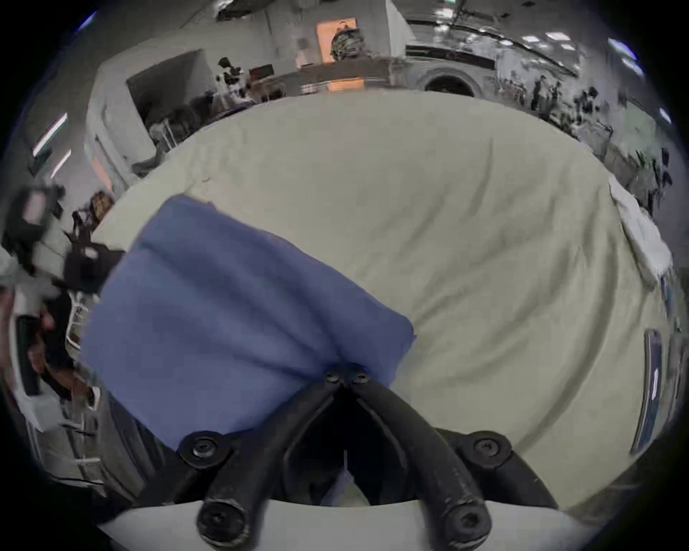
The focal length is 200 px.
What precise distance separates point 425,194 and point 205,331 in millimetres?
252

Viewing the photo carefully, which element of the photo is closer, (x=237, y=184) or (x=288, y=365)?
(x=288, y=365)

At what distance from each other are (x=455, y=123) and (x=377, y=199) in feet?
0.993

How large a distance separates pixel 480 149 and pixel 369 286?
27.0cm

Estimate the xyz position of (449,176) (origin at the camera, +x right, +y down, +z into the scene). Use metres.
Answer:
(0.110, -0.104, 0.180)

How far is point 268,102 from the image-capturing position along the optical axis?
74.1 centimetres

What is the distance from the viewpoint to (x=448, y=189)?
0.549ft

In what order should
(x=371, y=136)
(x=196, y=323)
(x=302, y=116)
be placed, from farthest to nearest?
(x=302, y=116) > (x=371, y=136) > (x=196, y=323)

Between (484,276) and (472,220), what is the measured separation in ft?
0.180

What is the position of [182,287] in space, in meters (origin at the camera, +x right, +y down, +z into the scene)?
(-0.198, 0.014, 0.199)

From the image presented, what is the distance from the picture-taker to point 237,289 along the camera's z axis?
0.196m

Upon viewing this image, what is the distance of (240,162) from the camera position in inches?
10.86

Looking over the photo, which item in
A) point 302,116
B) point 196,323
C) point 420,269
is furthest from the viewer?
point 302,116

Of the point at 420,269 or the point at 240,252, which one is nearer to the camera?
the point at 420,269

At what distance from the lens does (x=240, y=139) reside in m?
0.368

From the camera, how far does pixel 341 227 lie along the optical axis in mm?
157

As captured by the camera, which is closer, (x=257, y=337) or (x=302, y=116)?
(x=257, y=337)

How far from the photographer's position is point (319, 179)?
200mm

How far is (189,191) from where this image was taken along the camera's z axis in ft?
0.870

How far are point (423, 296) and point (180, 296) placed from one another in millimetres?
255

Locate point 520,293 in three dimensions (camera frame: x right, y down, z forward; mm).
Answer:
(121, 12, 105)

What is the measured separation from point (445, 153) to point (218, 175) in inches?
13.34

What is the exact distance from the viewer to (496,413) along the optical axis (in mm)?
73
